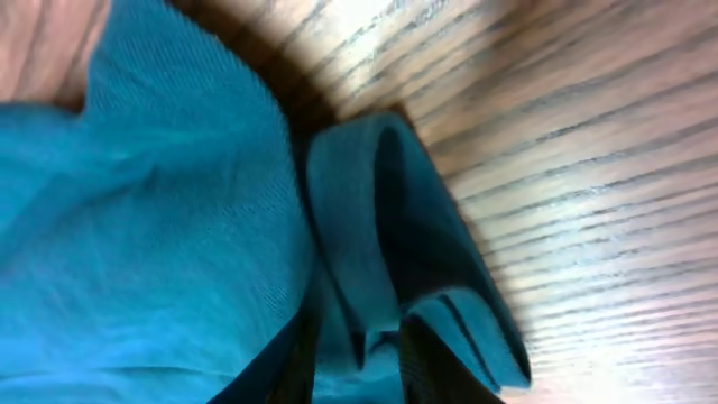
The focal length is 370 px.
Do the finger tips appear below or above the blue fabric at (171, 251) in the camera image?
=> below
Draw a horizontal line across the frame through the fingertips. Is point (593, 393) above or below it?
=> below
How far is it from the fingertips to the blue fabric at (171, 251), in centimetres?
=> 7.4 centimetres
